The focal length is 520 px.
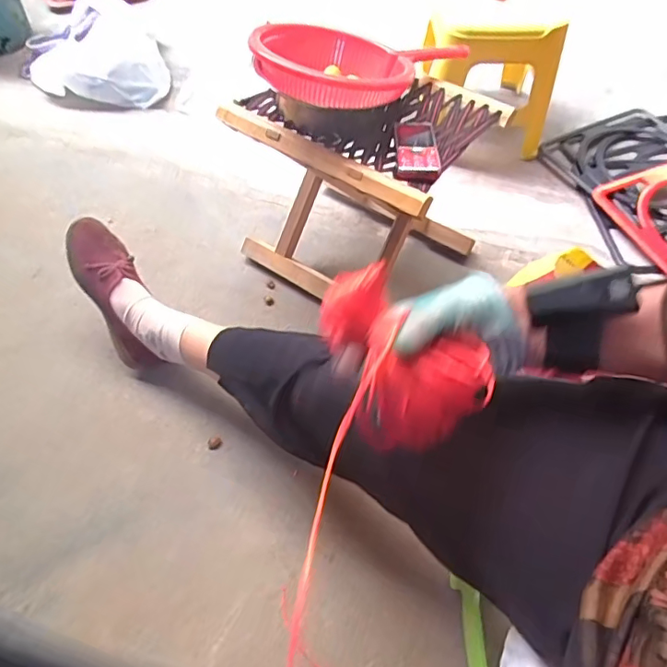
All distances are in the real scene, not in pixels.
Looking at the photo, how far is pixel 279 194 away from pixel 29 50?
32.86 inches

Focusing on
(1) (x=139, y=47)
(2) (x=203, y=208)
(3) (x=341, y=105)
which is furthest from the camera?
(1) (x=139, y=47)

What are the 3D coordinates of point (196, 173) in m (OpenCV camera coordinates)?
(-0.292, -0.341, 1.118)

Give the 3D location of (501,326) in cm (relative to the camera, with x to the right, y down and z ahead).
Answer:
(12.4, -0.5, 38.8)

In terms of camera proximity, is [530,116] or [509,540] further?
[530,116]

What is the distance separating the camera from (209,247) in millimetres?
1017

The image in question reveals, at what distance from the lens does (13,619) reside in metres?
0.687

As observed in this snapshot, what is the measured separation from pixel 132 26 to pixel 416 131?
99.7 centimetres

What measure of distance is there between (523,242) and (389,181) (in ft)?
1.597

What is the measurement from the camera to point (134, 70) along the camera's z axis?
1215 mm

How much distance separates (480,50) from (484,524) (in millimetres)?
897

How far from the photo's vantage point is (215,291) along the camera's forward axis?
967 mm

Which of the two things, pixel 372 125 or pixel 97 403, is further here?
pixel 97 403

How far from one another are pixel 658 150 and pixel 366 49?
0.786 meters

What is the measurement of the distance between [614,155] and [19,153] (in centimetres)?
131.1

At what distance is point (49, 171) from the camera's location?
3.648 ft

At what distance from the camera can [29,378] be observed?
856 millimetres

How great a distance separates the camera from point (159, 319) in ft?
2.490

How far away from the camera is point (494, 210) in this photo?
1.115 m

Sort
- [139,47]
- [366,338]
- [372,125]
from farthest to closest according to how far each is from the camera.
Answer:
[139,47] → [372,125] → [366,338]

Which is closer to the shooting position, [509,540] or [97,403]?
[509,540]

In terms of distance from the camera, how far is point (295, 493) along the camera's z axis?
757 millimetres

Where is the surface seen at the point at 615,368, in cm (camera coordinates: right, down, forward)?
(20.7, 2.5, 38.5)
